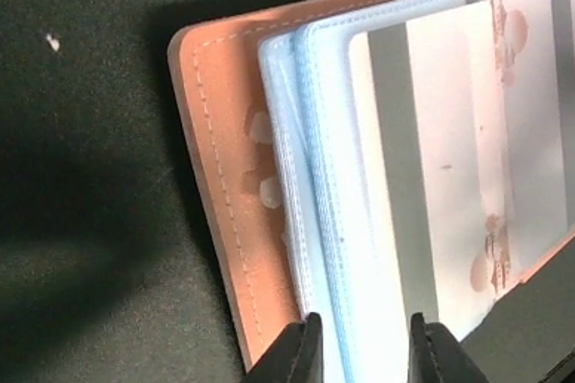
### How much do I need to move up or down, in my own frame, to center the gripper on the pale VIP card @ (474, 120)? Answer in centimetres. Roughly is fine.
1 cm up

### right shift needed to reach the pale VIP card @ (474, 120)? Return a boolean.
true

### How far ahead of your fingertips is the pale VIP card @ (474, 120), counting only the way the gripper faces? Answer in centimetres. Roughly is fine.
7 cm

